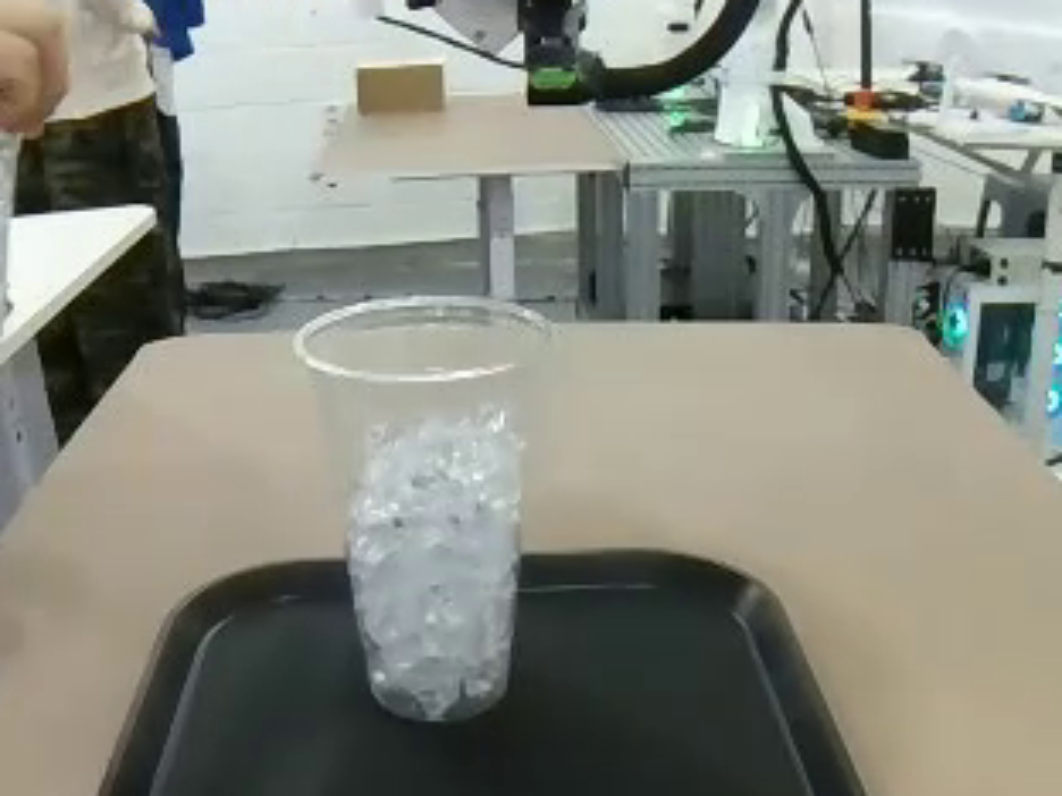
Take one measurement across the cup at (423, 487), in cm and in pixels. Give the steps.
True size ~ 16.0 cm
Opposite edges: (423, 301), (423, 719)
Size in the image = 719 - 301 = 418 px
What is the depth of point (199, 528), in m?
0.631
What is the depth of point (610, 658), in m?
0.510
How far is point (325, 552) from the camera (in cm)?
60.2
